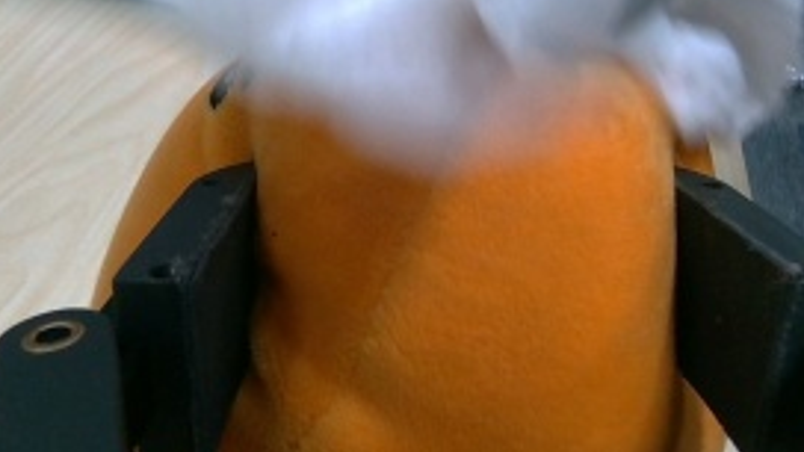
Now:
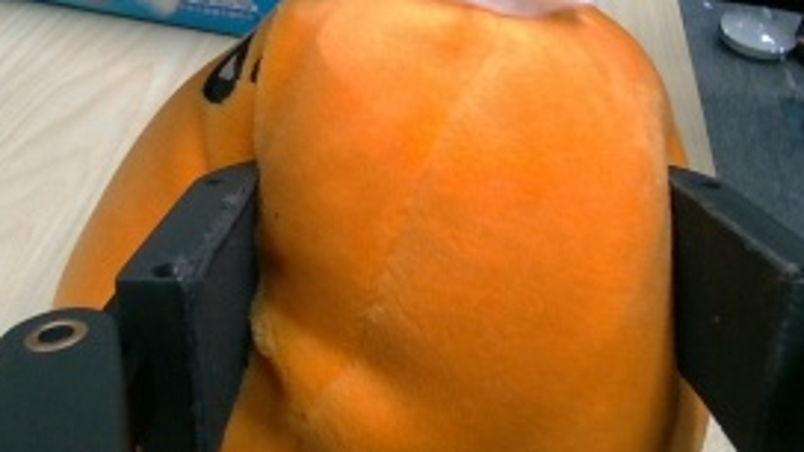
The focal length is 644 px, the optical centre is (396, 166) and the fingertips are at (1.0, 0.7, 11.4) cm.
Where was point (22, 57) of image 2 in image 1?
[76, 42]
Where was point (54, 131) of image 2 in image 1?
[108, 114]
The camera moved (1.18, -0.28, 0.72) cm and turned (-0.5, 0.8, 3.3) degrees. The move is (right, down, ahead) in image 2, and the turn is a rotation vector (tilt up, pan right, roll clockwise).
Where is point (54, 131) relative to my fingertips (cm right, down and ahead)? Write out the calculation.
Same point in image 1: (108, 114)
Lens distortion: small
Corrected for the turn = (108, 114) rotated by (0.5, -0.8, -3.3) degrees = (94, 125)
Parallax in x = 94 - 54 = 40 px
Pixels from centre = 94 - 396 = -302 px
Depth = (focal length · move right - pixels from centre · move ahead) / parallax = (644 · 1.18 - (-302) · 0.72) / 40 = (759.92 - (-217.44)) / 40 = 977.36 / 40 = 24.4 cm
Right of the camera = (x - centre x) · depth / focal length = (54 - 396) · 24.4 / 644 = -13.0 cm
Down from the camera = (y - centre y) · depth / focal length = (131 - 166) · 24.4 / 644 = -1.3 cm
From the fingertips = (right, down, depth) - fingertips = (-13.0, -1.3, 24.4) - (1.0, 0.7, 11.4) = (-14.0, -2.0, 13.0) cm
Between the fingers? no
